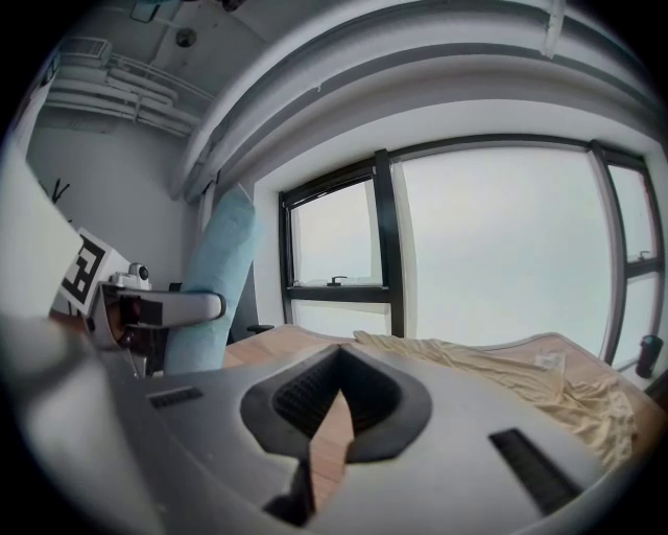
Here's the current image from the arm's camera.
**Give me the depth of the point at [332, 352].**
9.5 cm

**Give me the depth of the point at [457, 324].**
75.9 cm

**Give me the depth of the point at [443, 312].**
80.5 cm

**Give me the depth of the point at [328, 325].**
117.3 cm

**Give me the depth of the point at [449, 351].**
43.8 cm

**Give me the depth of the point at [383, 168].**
87.6 cm

